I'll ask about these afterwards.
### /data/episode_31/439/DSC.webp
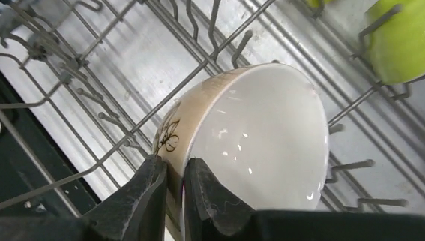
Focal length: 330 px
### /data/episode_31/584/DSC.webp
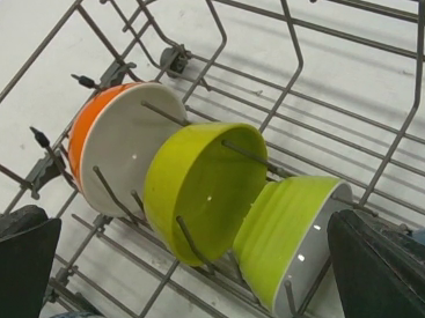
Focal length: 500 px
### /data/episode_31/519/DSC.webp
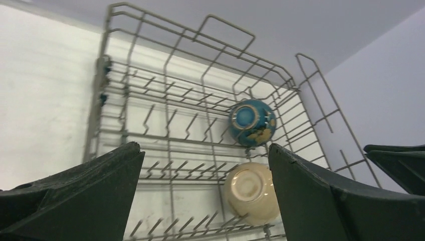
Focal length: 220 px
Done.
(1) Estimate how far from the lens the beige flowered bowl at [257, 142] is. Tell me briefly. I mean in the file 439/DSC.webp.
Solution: Around 20.8 centimetres.
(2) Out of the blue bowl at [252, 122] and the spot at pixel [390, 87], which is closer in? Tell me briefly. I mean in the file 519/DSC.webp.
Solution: The blue bowl at [252, 122].
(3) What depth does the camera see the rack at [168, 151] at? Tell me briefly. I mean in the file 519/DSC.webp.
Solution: Roughly 47.3 centimetres from the viewpoint.
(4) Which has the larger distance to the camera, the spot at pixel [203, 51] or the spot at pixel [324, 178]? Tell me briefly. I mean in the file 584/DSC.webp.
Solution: the spot at pixel [203, 51]
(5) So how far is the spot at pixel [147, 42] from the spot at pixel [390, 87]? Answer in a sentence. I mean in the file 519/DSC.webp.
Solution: They're about 78.0 centimetres apart.
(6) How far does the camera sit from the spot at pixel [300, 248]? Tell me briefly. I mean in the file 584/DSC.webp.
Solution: Looks like 31.0 centimetres.
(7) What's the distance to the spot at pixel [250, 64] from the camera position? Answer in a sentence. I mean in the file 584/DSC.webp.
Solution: The depth is 52.7 centimetres.
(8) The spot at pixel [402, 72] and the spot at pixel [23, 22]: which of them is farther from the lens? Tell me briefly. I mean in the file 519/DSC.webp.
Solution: Looks like the spot at pixel [402, 72].
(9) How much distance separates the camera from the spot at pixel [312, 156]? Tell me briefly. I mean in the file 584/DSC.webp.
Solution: Depth: 46.1 centimetres.
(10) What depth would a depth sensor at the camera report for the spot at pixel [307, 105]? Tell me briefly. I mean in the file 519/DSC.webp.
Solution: Looks like 94.5 centimetres.
